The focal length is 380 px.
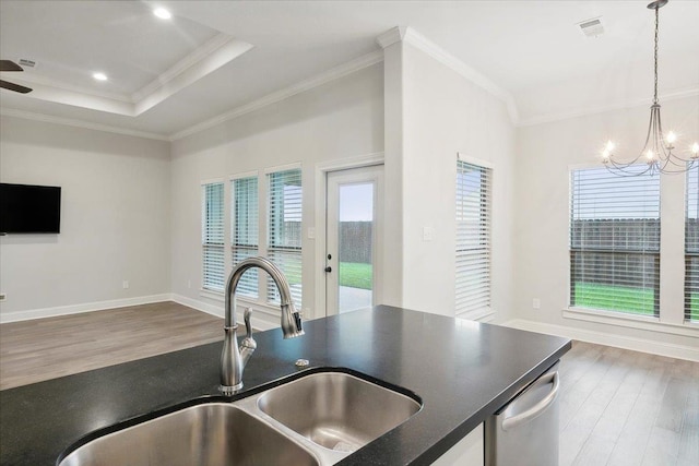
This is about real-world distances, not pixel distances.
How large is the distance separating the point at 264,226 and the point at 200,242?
1848mm

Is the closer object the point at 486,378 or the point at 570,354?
the point at 486,378

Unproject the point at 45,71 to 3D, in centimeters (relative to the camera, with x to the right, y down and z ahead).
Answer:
(-381, -203, 473)

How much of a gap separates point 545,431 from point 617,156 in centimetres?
432

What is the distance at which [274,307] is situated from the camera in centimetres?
496

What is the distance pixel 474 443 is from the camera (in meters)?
0.96

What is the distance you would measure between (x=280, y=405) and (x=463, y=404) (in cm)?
52

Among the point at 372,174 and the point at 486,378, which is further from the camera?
the point at 372,174

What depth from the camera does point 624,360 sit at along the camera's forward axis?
393 cm

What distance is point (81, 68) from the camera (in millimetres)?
4590

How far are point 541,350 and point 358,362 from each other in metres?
0.68

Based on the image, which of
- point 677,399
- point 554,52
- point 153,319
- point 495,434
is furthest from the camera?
point 153,319

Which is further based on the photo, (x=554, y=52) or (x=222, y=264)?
(x=222, y=264)

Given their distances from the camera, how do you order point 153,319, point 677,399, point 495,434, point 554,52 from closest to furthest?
point 495,434 < point 677,399 < point 554,52 < point 153,319

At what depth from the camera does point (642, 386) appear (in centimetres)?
327

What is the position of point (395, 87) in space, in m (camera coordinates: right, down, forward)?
(0.42, -1.31, 3.40)

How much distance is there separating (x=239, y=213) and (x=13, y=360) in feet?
9.98

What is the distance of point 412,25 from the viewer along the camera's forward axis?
3.25 meters

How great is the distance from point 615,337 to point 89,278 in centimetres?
766

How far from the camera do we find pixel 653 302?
4.22 meters

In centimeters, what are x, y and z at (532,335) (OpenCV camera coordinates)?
(75, 42, 156)

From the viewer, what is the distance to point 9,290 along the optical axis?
5543mm

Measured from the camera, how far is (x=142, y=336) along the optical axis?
15.8ft
